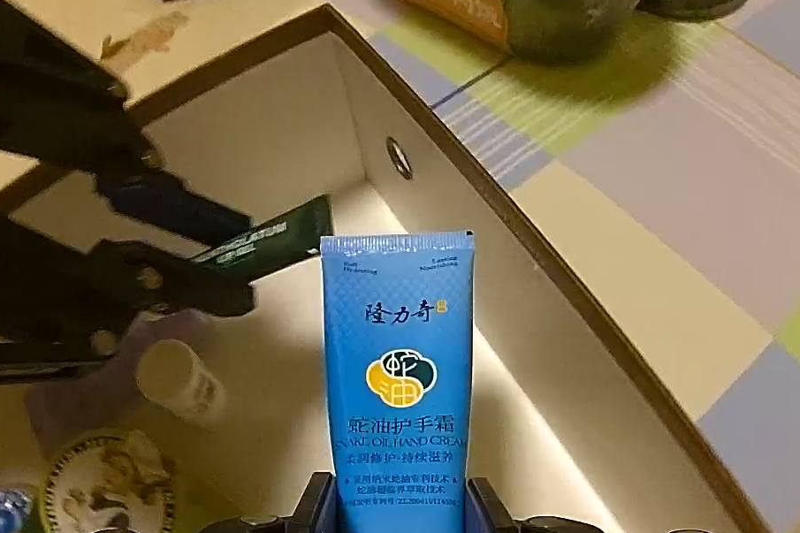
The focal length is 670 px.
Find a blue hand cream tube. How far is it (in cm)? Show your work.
Pixel: (399, 393)
Edge pixels: (333, 456), (465, 452)
Span in the image = sqrt((465 - 333)**2 + (456 - 452)**2) = 132 px
Real span ~ 2.9 cm
Depth = focal length * real span / span in the image = 670 * 2.9 / 132 = 14.7 cm
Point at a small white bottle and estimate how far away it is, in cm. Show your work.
Pixel: (183, 376)
Edge pixels: (157, 406), (203, 360)
Span in the image = sqrt((203 - 157)**2 + (406 - 360)**2) = 65 px
Real span ~ 2.6 cm
Depth = focal length * real span / span in the image = 670 * 2.6 / 65 = 26.8 cm
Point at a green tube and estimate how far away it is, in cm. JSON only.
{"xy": [262, 245], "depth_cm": 21.5}
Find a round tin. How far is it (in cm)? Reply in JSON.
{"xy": [107, 497], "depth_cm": 25.7}
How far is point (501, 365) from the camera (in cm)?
29.0
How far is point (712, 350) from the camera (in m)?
0.281
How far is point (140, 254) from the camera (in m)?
0.180
